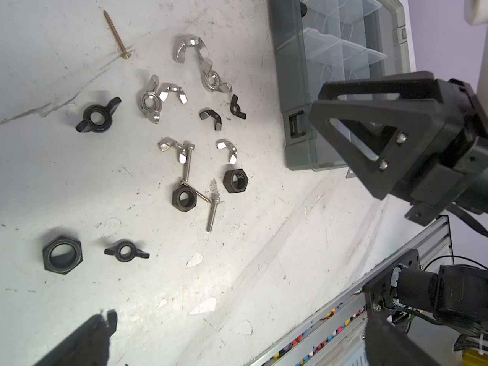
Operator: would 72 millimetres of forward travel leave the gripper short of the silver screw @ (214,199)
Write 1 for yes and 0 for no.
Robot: 1
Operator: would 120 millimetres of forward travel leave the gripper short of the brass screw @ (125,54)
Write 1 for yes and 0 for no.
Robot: 1
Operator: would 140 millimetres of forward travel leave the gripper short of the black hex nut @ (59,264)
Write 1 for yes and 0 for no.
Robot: 0
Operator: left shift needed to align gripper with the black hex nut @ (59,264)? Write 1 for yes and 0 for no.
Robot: 1
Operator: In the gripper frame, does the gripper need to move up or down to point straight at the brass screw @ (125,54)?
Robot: up
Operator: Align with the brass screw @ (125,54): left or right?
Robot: left
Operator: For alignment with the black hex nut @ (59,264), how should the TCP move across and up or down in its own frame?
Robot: left: 132 millimetres and down: 49 millimetres
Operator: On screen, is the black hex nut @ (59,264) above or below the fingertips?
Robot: above
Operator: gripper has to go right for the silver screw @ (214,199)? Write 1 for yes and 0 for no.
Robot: 0
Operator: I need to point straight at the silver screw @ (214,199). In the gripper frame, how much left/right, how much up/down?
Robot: left: 24 millimetres and down: 47 millimetres
